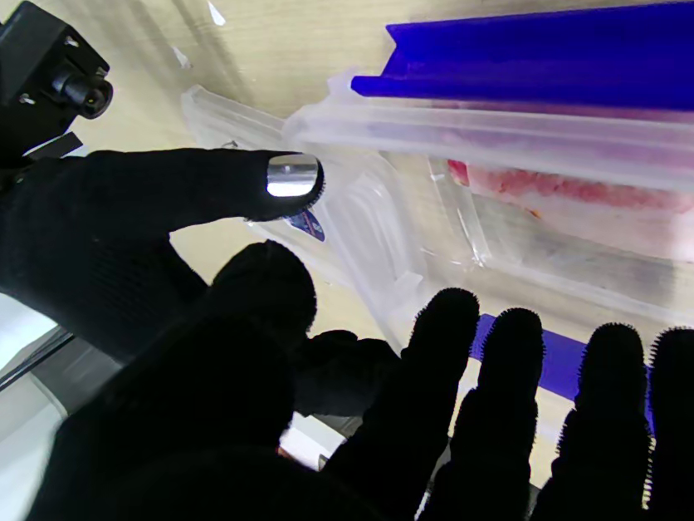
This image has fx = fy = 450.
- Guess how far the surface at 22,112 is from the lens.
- 18.5 centimetres
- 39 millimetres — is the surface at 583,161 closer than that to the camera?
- No
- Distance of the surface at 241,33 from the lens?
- 23.7 centimetres
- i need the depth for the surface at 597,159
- 8.7 centimetres
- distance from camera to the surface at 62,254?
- 15.2 centimetres
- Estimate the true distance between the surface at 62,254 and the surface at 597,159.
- 15.2 centimetres
